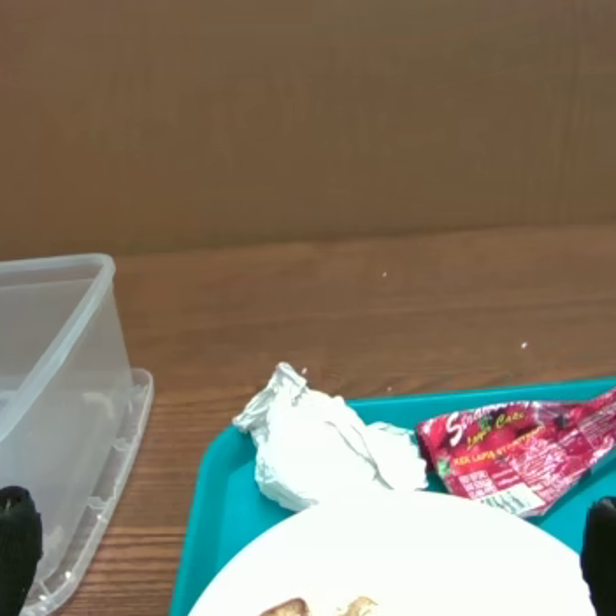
If the red wrapper swapped spots with whatever lies at the centre of the frame, would the centre item head right or left?
=> Right.
To place a caption next to the red wrapper inside the gap between the red wrapper and the gripper, should it sit to the right or left of the red wrapper?
=> Left.
